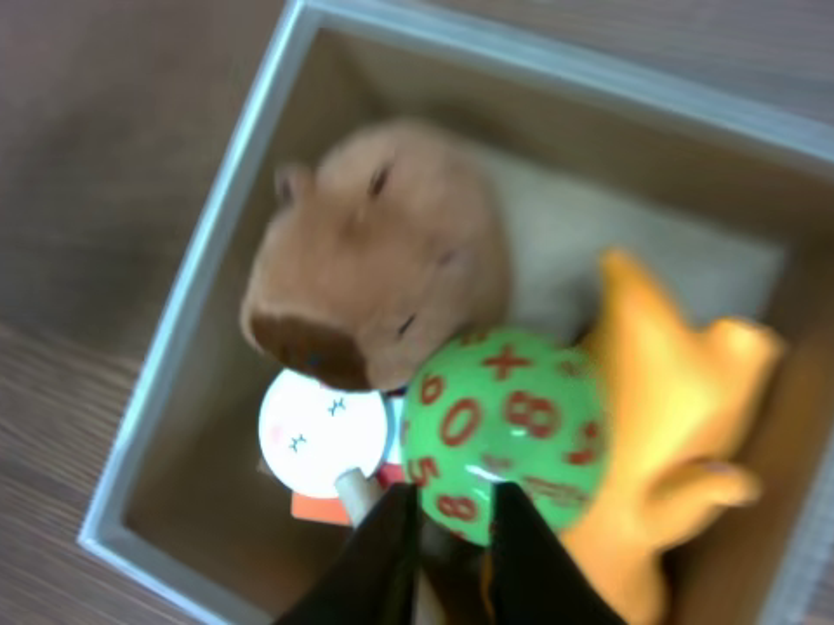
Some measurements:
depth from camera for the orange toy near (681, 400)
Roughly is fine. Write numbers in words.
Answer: seven inches
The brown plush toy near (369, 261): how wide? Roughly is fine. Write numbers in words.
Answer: four inches
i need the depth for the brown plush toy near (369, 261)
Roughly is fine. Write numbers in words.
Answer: six inches
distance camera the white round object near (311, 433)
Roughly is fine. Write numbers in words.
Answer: eight inches
